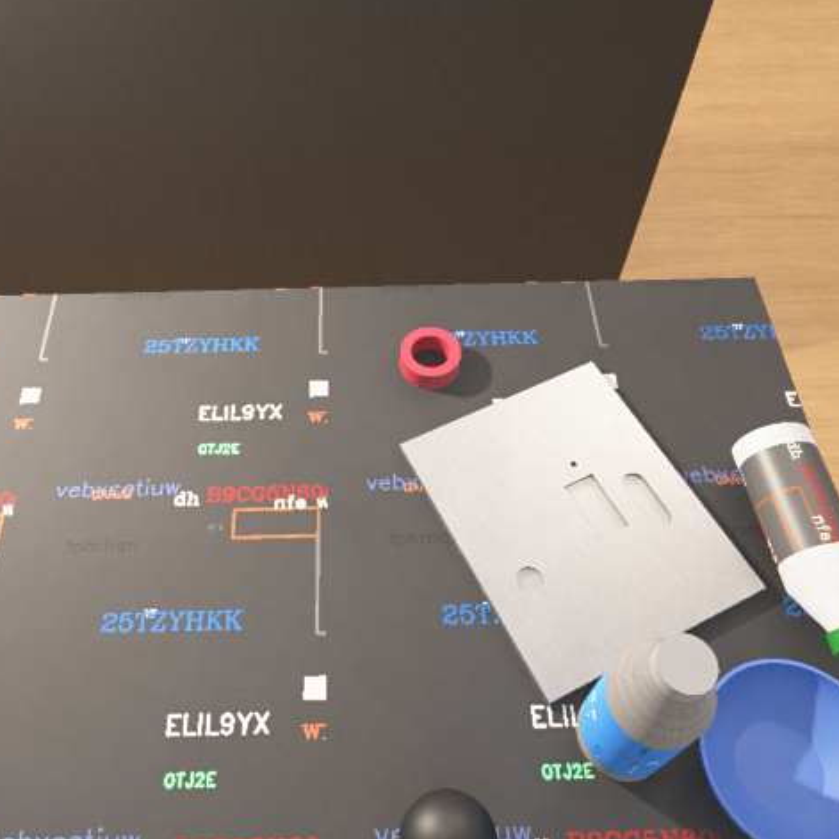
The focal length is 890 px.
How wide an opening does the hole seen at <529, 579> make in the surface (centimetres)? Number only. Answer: 1.9
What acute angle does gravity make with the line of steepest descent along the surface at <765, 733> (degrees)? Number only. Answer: 90
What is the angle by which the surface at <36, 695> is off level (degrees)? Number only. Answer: 0
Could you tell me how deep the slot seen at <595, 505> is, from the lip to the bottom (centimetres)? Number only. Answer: 0.4
